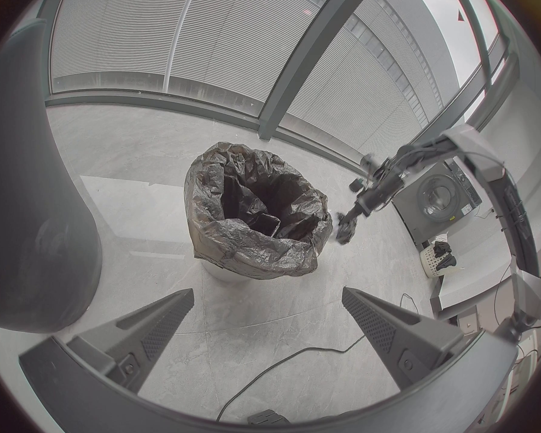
Behind pixel (184, 260), at a greater camera distance, sits pixel (374, 253), by 16.8 inches.
In this image, the depth of pixel (338, 265) is roughly 23.2 inches.
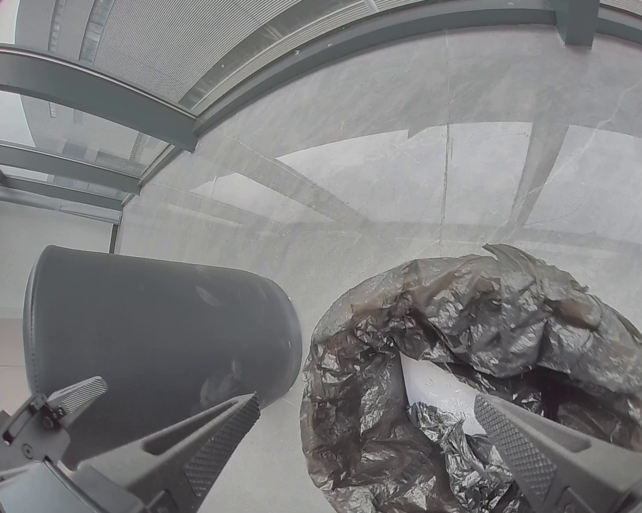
In this image, the depth of pixel (232, 167) is roughly 30.4 inches.
